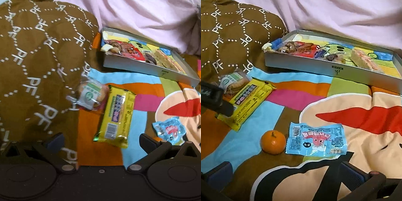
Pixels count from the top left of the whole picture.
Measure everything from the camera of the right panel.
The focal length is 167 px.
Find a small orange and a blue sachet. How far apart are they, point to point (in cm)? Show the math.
Small orange: pixel (273, 142), depth ≈ 22.7 cm
Blue sachet: pixel (317, 140), depth ≈ 24.4 cm
Offset in the image plane ≈ 6.3 cm
Depth offset = 24.4 - 22.7 = 1.7 cm
Distance = sqrt(offset in the image plane^2 + depth offset^2) = sqrt(6.3^2 + 1.7^2) = 6.5 cm
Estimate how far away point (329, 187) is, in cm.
18.0
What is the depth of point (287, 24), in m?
0.49
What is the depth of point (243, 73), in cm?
32.6
